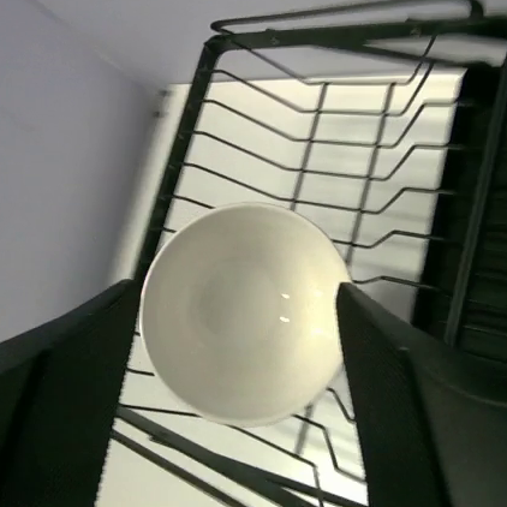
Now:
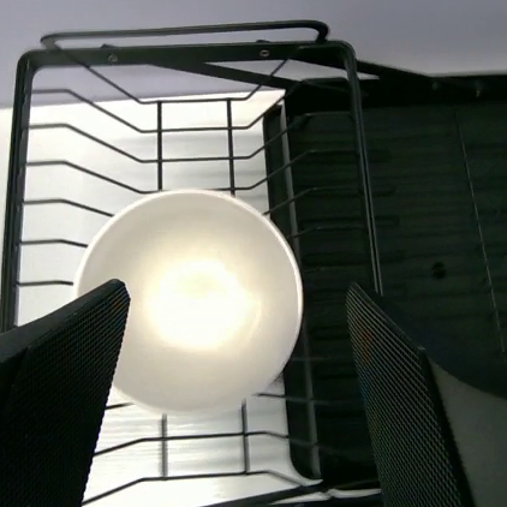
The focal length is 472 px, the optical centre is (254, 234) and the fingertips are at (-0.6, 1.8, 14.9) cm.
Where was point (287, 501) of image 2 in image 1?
[296, 493]
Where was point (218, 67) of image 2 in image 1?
[372, 48]
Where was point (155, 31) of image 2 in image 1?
[314, 12]
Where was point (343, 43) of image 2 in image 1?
[506, 17]
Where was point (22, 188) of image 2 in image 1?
[181, 153]
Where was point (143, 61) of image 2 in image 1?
[304, 43]
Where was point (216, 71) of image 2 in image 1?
[374, 51]
